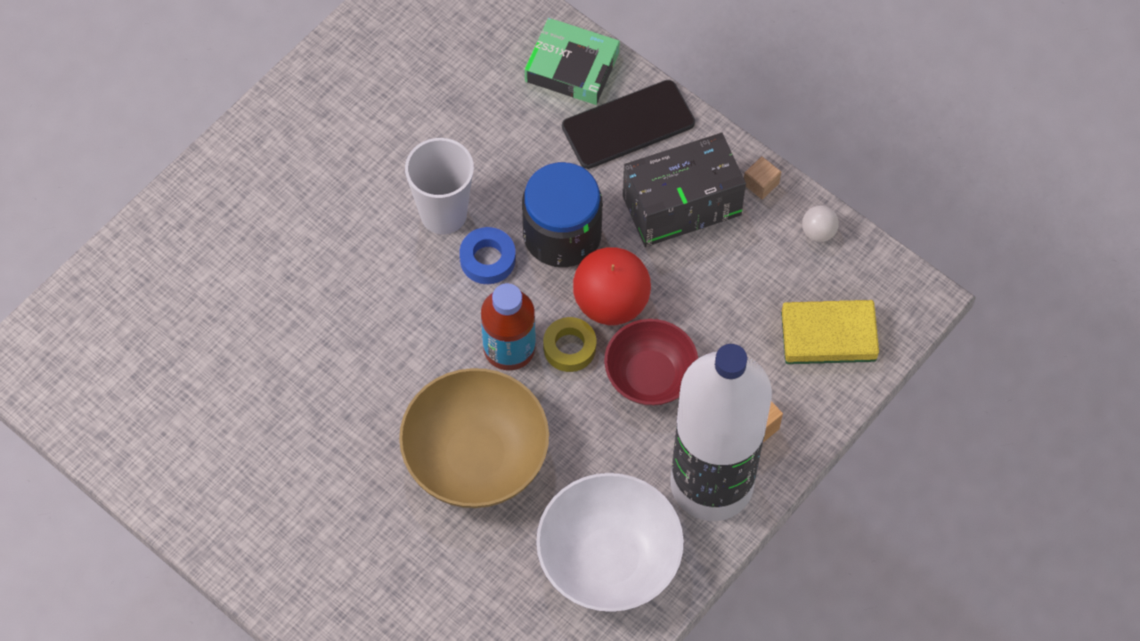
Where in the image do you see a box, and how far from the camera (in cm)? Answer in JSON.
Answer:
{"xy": [683, 189], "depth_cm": 253.7}

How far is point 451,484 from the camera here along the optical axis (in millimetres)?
2461

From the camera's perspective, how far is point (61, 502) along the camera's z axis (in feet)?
10.239

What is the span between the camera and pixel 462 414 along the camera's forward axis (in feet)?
8.187

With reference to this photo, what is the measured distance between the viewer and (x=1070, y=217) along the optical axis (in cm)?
331.3

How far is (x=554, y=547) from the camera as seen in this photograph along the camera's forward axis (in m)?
2.416

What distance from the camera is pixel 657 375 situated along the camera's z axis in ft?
8.265

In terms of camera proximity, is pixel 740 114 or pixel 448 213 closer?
pixel 448 213

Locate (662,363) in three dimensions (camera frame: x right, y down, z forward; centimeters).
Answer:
(9.9, 4.6, 252.5)

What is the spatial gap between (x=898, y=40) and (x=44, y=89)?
124.6 cm

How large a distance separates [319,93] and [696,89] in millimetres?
868

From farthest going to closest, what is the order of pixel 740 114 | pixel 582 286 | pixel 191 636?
pixel 740 114, pixel 191 636, pixel 582 286

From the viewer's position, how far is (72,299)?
256.1 cm

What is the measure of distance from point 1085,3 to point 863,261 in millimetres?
1067

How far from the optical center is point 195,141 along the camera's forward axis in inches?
104.22

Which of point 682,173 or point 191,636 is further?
point 191,636

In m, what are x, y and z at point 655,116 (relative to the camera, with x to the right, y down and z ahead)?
(0.096, -0.231, 2.654)

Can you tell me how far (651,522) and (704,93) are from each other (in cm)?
111.4
